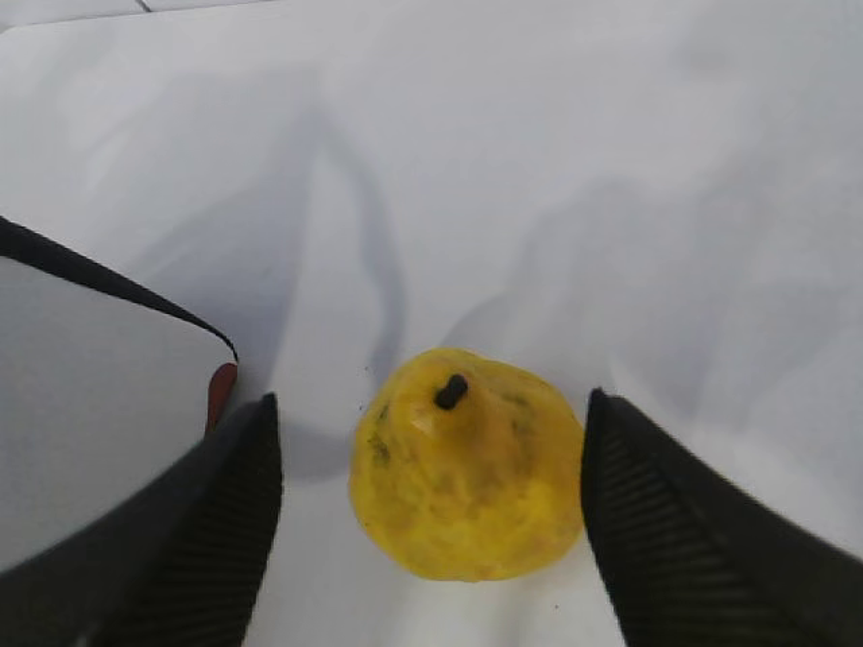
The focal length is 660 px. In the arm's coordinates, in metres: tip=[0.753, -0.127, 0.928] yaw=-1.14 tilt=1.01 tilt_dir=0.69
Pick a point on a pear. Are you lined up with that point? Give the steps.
Pear: pixel (465, 465)
Going straight down, the gripper lands at: (513, 505)
Offset right in the image ≈ -0.007 m
Offset up in the image ≈ 0.006 m
Image right, in the arm's axes = (cos(yaw), sin(yaw)) = (cos(-1.14), sin(-1.14)) = (0.418, -0.909)
Image up, in the arm's axes = (-sin(yaw), cos(yaw)) = (0.909, 0.418)
Move = offset right * image right + offset up * image up = -0.007 * (0.418, -0.909) + 0.006 * (0.909, 0.418) = (0.003, 0.009) m
Target = tip + move = (0.753, -0.127) + (0.003, 0.009) = (0.756, -0.118) m
Length of the move = sqrt(0.003^2 + 0.009^2) = 0.009 m
Lined up (within 0.02 m)? 0.009 < 0.02, so yes
